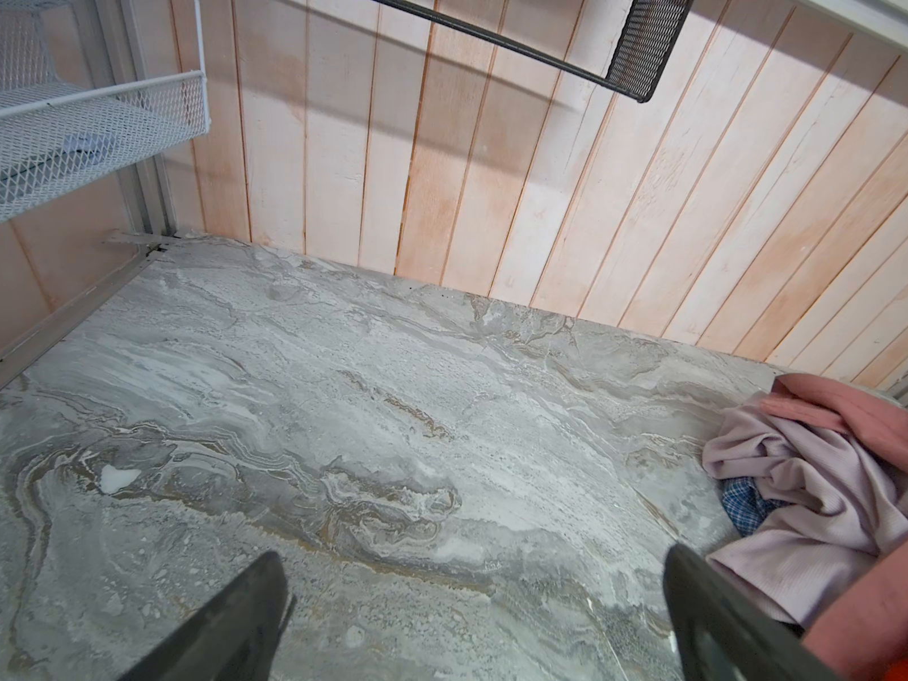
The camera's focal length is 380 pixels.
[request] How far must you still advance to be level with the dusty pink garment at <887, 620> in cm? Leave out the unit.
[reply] 8.4
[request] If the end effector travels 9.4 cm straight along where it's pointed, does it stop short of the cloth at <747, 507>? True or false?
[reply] True.
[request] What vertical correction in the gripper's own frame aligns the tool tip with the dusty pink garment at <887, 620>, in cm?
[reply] down 17.2
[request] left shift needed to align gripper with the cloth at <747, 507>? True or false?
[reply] False.
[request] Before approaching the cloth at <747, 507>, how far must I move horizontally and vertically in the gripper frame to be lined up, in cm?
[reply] right 25.9, down 19.6
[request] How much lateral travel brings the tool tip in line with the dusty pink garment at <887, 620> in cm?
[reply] right 27.3
